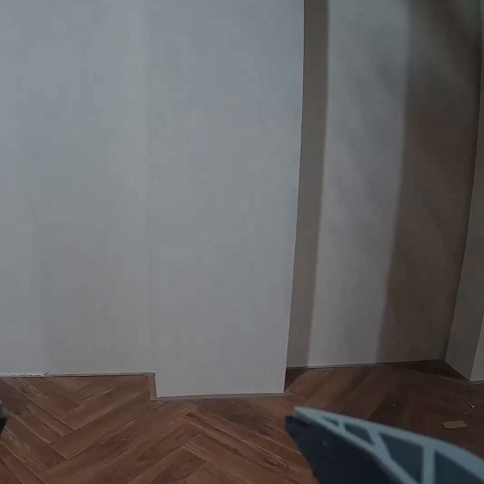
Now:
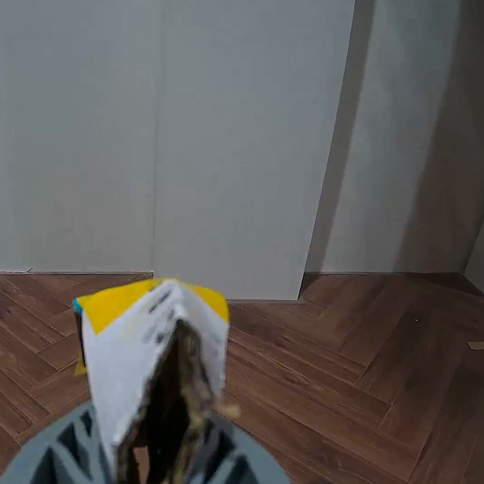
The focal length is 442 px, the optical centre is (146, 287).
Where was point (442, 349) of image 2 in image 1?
[417, 430]
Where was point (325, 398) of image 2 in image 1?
[300, 478]
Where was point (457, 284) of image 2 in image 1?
[438, 370]
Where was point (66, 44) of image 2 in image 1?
[75, 188]
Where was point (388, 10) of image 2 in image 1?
[337, 140]
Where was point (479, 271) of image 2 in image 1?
[457, 356]
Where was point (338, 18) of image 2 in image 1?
[287, 156]
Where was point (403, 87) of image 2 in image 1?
[358, 201]
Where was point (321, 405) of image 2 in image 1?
out of view
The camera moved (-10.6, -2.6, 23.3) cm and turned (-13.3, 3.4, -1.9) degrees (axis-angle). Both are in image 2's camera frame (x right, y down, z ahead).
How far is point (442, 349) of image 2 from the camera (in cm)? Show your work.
In image 1: (417, 430)
Lens distortion: too large to triangulate
Depth ≈ 127.8 cm
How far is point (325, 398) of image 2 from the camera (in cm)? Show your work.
In image 1: (300, 478)
Lens distortion: too large to triangulate
Depth ≈ 109.9 cm
